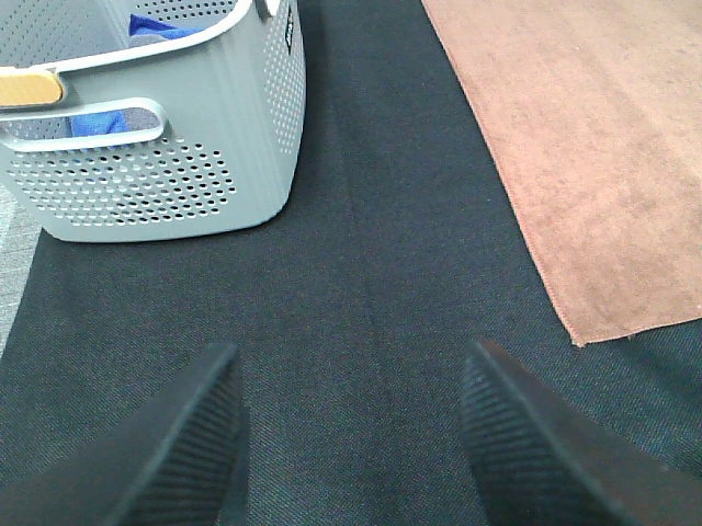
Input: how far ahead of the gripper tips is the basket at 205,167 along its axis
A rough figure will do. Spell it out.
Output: Twelve inches
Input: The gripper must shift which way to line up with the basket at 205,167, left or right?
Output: Left
